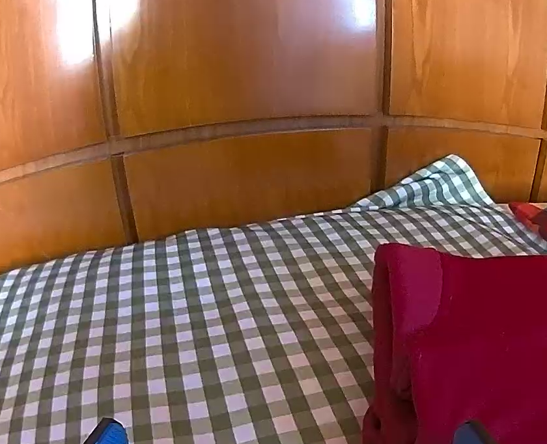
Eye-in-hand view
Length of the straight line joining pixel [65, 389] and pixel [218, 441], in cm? My estimate is 15.1 centimeters.
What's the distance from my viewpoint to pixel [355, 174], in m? Roughly 0.636 meters from the viewpoint.
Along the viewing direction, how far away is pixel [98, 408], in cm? Approximately 27.2 centimeters.
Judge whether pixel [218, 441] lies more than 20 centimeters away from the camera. Yes.
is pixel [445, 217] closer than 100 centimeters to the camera Yes.
